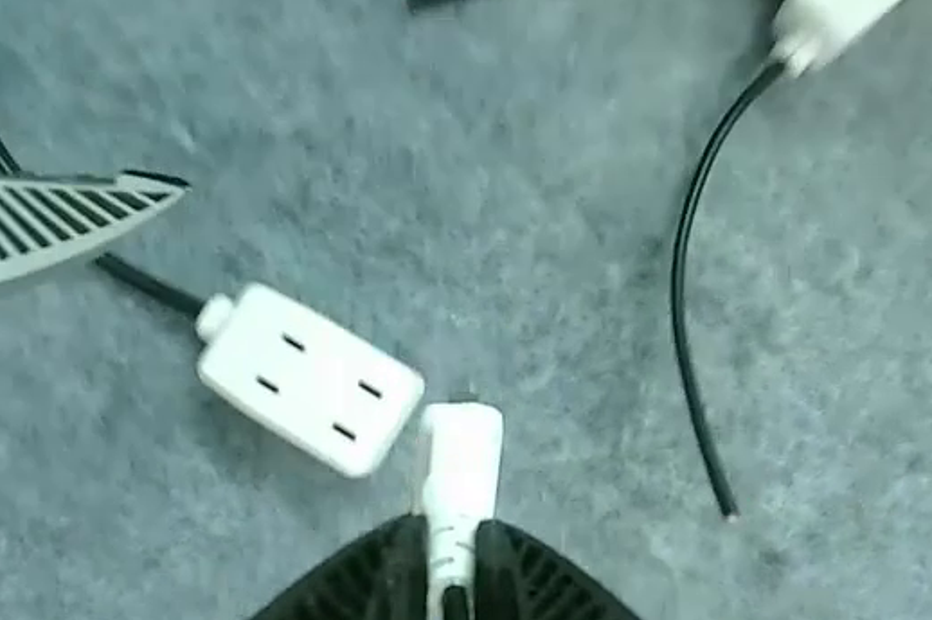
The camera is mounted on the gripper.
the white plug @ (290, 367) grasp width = 2.9 centimetres
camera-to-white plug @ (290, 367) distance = 19.7 centimetres
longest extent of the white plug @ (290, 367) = 5.9 centimetres
